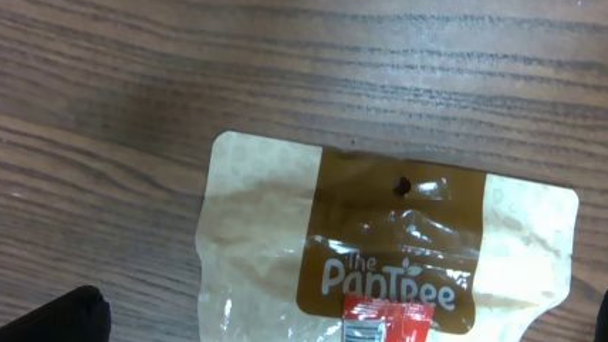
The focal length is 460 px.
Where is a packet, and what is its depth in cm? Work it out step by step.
Pixel: (331, 224)
Edge pixels: (201, 264), (535, 316)
Span in the image = √((535 − 201)² + (316 − 264)²) = 338 px
Real span ≈ 13.9 cm
Distance = focal length × real span ÷ span in the image = 460 × 13.9 ÷ 338 = 18.9 cm
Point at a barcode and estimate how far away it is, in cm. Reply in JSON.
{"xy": [362, 332], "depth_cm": 17.2}
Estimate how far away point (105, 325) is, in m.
0.094
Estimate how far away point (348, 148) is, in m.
0.191
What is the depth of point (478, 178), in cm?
19.2
